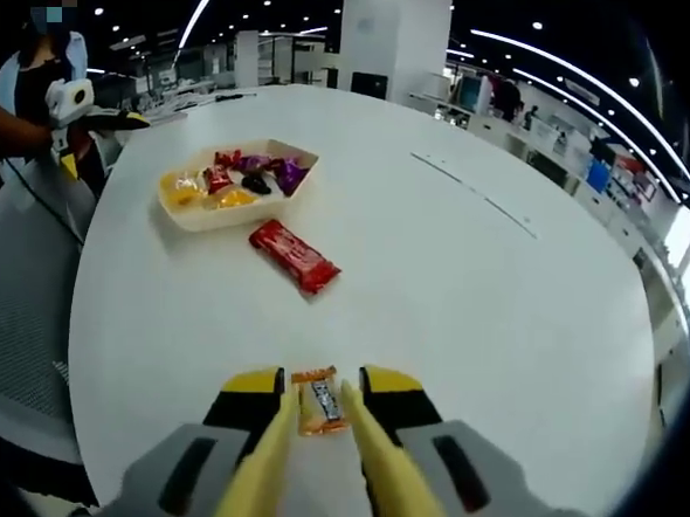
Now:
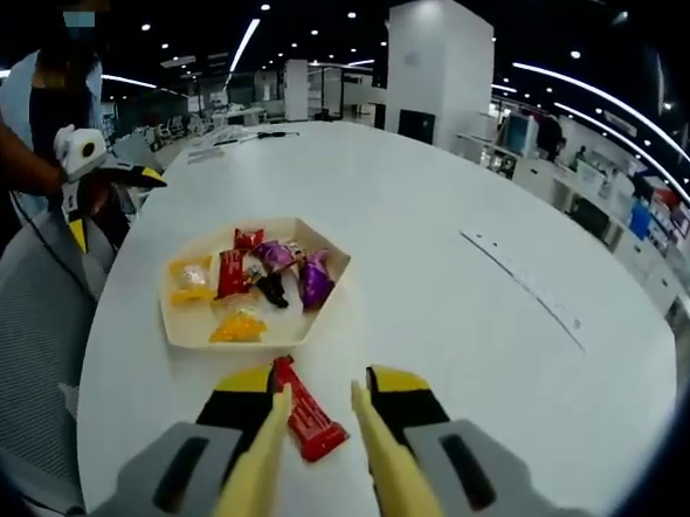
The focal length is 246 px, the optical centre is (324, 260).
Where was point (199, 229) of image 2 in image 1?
[178, 164]
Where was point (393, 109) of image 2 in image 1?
[345, 72]
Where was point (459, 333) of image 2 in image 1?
[418, 209]
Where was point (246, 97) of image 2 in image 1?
[195, 72]
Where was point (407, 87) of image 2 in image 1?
[360, 50]
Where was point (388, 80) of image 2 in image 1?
[341, 45]
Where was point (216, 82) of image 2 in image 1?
[165, 60]
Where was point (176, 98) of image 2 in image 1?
[124, 81]
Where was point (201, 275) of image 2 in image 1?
[192, 181]
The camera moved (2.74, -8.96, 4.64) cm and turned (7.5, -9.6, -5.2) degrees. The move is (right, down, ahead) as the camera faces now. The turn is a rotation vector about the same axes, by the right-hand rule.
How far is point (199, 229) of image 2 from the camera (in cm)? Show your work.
Match in image 1: (178, 164)
Lens distortion: too large to triangulate
Depth ≈ 37.3 cm
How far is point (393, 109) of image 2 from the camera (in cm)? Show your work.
Match in image 1: (345, 72)
Lens distortion: too large to triangulate
Depth ≈ 273.6 cm
